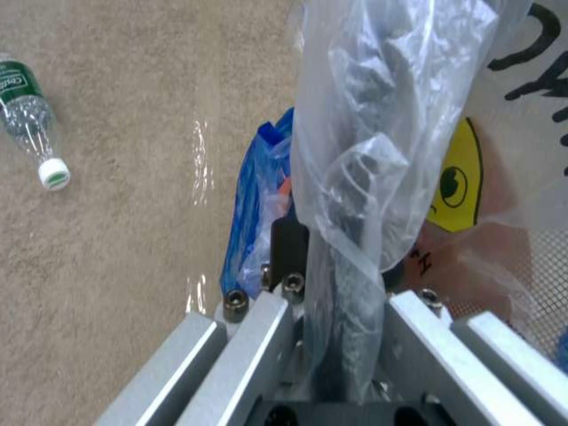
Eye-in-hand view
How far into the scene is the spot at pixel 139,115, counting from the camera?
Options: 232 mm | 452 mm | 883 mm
452 mm
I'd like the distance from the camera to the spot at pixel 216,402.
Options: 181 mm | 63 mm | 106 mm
63 mm
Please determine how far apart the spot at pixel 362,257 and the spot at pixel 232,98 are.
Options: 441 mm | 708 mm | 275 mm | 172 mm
441 mm
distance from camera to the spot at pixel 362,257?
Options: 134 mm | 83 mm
83 mm
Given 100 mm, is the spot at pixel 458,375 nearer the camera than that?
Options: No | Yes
Yes
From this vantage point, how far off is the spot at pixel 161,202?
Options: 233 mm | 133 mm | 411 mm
411 mm
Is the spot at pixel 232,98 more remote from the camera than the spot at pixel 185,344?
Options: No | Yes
Yes
